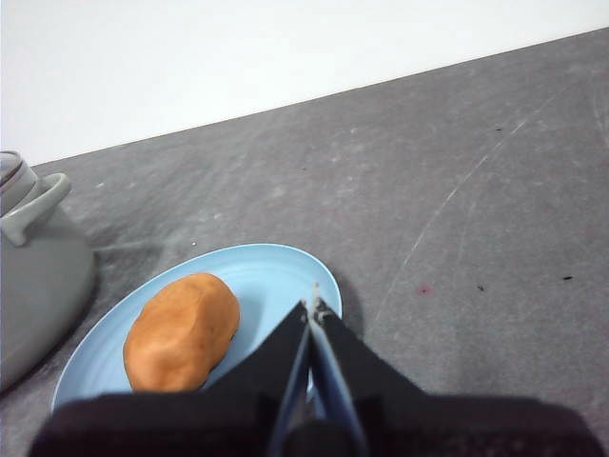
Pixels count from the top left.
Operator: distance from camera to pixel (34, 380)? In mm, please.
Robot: 335 mm.
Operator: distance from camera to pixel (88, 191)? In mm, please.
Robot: 679 mm.
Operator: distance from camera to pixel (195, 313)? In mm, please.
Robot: 264 mm.
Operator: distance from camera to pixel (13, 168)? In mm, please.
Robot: 349 mm.
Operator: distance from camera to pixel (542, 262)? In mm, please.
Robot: 290 mm.
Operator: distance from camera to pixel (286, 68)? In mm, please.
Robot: 742 mm.
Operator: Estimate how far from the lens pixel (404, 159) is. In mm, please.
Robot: 471 mm.
